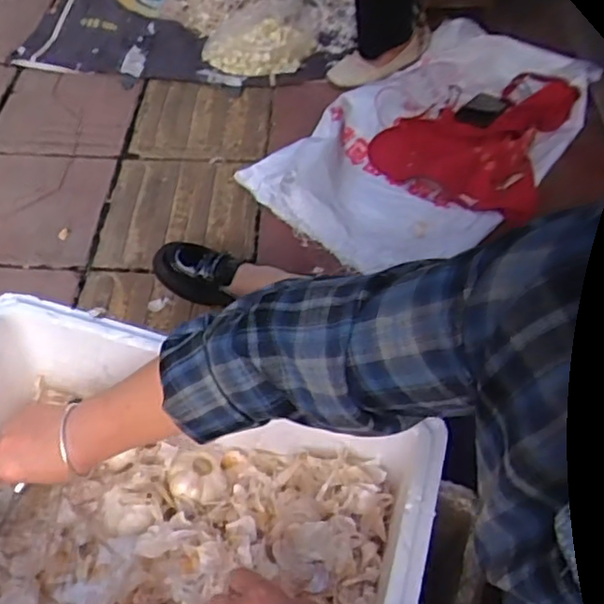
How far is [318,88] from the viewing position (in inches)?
59.19

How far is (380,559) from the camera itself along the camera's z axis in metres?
0.539

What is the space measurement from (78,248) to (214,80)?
1.861 feet

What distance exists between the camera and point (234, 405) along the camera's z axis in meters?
0.470

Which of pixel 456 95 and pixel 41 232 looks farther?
pixel 456 95

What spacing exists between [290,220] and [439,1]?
812 mm

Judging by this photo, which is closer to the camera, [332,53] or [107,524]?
[107,524]

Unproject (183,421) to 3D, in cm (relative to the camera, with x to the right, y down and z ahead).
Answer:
(-8.9, 9.0, 47.9)

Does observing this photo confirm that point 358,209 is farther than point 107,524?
Yes

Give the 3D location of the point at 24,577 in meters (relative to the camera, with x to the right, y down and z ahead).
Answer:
(-0.249, 0.248, 0.571)

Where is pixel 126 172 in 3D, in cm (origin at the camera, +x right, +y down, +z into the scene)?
(-36.5, -27.0, 132.2)

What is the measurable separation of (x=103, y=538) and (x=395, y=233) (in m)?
0.798

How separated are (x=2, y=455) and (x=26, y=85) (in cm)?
121.8

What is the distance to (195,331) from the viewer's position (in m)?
0.477

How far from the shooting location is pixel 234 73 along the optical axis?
4.968 feet

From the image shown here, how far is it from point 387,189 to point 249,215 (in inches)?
11.26

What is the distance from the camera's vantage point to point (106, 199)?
4.220 feet

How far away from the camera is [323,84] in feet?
4.939

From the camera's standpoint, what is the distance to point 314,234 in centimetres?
122.4

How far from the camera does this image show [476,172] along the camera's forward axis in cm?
130.3

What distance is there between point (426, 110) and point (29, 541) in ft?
3.956

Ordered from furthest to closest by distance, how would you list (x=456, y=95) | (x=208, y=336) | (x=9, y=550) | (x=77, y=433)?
(x=456, y=95) → (x=9, y=550) → (x=77, y=433) → (x=208, y=336)

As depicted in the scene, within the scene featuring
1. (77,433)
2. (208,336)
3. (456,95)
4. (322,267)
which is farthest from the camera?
(456,95)
